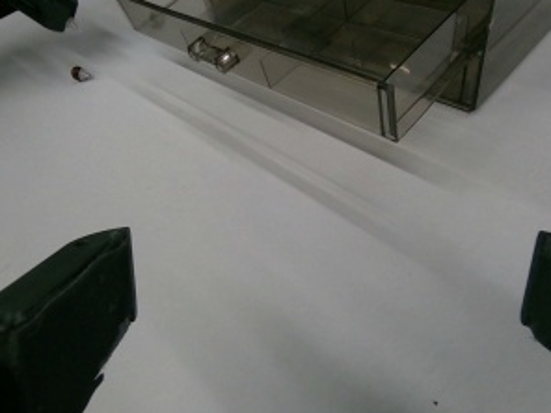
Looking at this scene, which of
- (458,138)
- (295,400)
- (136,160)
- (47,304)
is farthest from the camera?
(136,160)

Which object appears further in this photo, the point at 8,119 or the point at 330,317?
the point at 8,119

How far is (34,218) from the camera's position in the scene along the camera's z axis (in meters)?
0.251

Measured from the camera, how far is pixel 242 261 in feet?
0.640

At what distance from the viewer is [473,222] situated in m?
0.177

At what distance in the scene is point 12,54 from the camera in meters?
0.410

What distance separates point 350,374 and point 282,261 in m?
0.059

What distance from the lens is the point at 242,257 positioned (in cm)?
19.6

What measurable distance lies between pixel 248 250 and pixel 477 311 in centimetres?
10.3

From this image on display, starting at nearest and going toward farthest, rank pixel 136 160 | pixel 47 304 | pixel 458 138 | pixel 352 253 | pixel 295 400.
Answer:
pixel 47 304
pixel 295 400
pixel 352 253
pixel 458 138
pixel 136 160

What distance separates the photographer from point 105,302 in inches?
3.03

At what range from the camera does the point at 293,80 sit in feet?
0.626

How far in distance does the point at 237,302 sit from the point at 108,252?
0.110m

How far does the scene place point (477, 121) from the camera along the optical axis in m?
0.211

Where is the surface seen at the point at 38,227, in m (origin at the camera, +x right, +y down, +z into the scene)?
(-0.143, 0.013, 0.246)

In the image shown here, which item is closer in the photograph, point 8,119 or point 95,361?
point 95,361

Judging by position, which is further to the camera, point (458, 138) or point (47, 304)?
point (458, 138)

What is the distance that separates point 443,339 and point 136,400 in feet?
0.414

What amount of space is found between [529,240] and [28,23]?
518 mm

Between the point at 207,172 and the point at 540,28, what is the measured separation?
0.209 m

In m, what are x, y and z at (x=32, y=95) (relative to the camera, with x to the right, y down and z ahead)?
(-0.206, -0.094, 0.348)

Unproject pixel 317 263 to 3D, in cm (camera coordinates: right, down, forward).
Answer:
(1.9, 2.6, 18.4)

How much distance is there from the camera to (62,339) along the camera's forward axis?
0.065 m
